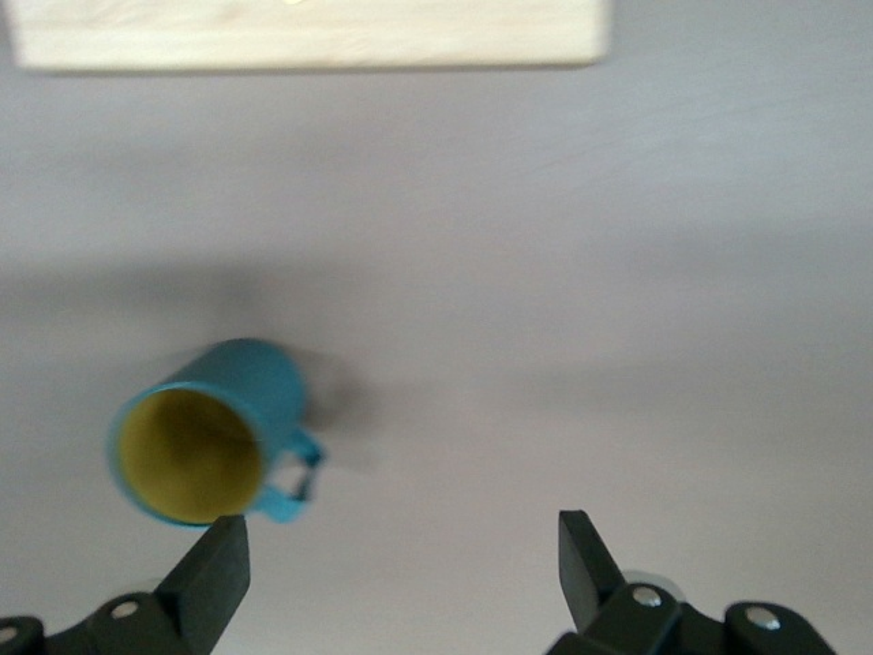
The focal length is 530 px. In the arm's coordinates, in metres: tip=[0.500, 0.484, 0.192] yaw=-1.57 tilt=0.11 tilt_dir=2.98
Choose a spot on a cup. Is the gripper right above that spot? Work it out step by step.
Cup: at (205, 430)
Spot straight below the gripper: (425, 356)
Offset right in the image ≈ -0.143 m
Offset up in the image ≈ -0.043 m
Image right, in the arm's axes = (cos(yaw), sin(yaw)) = (cos(-1.57), sin(-1.57)) = (0.001, -1.000)
Image up, in the arm's axes = (-sin(yaw), cos(yaw)) = (1.000, 0.001)
Move = offset right * image right + offset up * image up = -0.143 * (0.001, -1.000) + (-0.043) * (1.000, 0.001) = (-0.043, 0.143) m
New position = tip + move = (0.500, 0.484) + (-0.043, 0.143) = (0.457, 0.627) m
Length of the move = sqrt((-0.043)^2 + 0.143^2) = 0.149 m
Lined up (within 0.02 m)? 0.149 >= 0.02, so no
